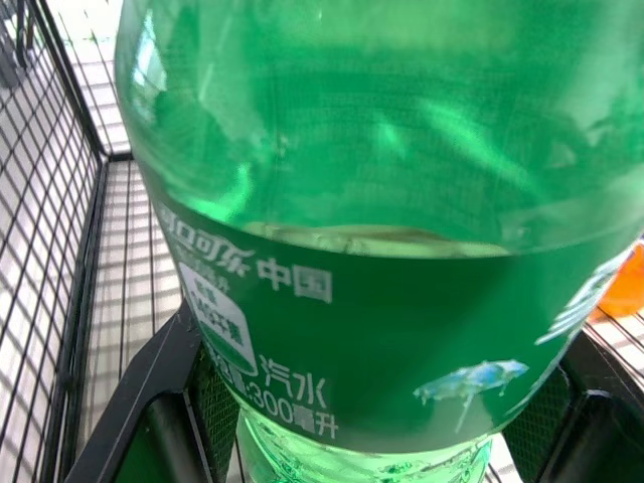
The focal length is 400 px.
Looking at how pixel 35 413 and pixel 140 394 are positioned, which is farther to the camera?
pixel 35 413

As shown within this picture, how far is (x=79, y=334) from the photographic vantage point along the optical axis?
179mm

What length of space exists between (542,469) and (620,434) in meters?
0.02

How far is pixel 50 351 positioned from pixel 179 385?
0.492ft

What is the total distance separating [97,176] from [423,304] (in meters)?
0.29

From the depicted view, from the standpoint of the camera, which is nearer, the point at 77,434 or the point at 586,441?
the point at 586,441

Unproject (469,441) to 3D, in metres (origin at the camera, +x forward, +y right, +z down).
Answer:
(0.062, 0.023, 0.031)

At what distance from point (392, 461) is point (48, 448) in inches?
5.47

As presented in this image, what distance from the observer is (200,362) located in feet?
0.21

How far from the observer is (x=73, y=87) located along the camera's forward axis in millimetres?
270

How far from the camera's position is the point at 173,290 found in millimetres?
203

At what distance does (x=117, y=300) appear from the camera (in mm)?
197

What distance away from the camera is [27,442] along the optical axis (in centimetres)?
14.2

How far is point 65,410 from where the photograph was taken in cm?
15.2

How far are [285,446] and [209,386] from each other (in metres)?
0.02

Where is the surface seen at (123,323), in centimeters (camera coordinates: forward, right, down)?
(18.7, -9.4, 3.8)

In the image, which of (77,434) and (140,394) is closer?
(140,394)

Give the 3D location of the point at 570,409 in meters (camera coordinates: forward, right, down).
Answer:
(0.062, 0.039, 0.026)

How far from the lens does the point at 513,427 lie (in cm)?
7.3

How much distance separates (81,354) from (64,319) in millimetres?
23

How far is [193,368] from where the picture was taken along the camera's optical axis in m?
0.06
